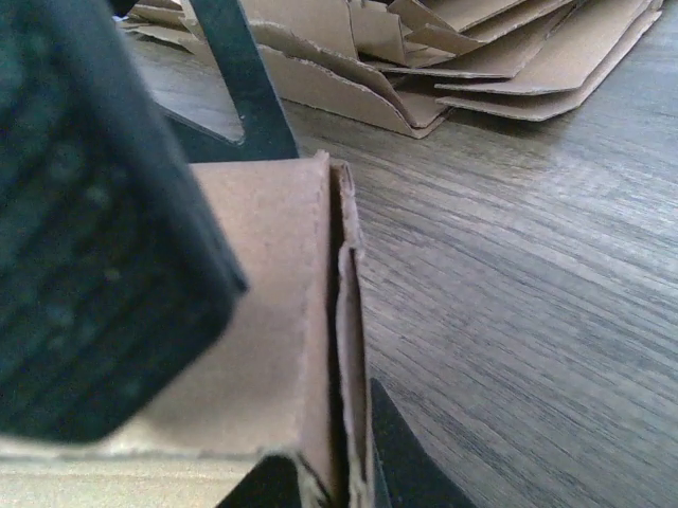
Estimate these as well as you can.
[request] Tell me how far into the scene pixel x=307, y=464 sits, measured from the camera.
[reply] 0.062 m
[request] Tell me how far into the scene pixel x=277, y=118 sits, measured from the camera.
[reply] 0.103 m
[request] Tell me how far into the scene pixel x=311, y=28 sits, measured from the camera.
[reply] 0.236 m
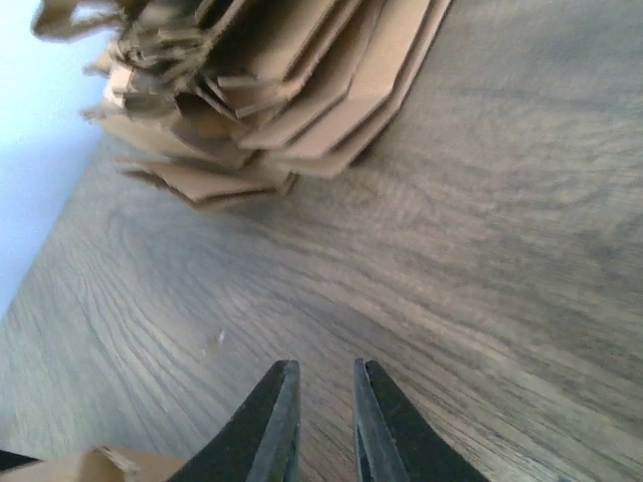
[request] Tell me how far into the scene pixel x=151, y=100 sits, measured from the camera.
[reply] 0.289 m
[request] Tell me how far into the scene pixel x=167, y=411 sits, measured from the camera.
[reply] 0.257 m
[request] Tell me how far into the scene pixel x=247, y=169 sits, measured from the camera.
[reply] 0.282 m
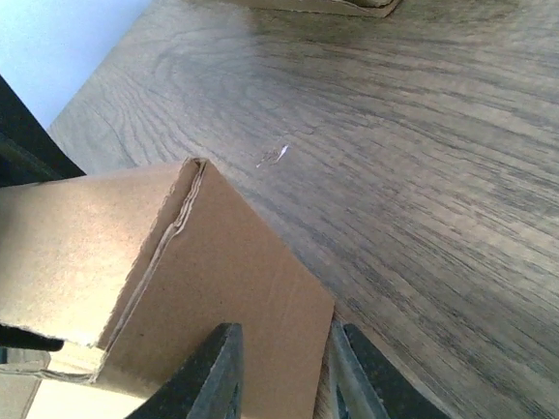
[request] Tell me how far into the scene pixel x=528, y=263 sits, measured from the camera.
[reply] 0.122 m
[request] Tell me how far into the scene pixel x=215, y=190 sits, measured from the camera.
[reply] 0.094 m
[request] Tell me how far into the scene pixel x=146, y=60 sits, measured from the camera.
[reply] 0.461 m
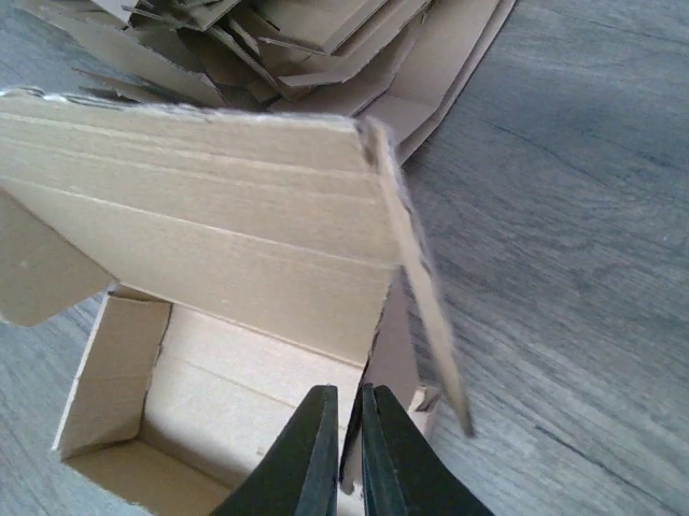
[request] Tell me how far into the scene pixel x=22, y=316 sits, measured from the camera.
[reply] 0.190 m
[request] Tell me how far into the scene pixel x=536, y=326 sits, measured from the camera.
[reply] 0.220 m
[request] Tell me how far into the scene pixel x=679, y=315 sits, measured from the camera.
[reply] 0.204 m
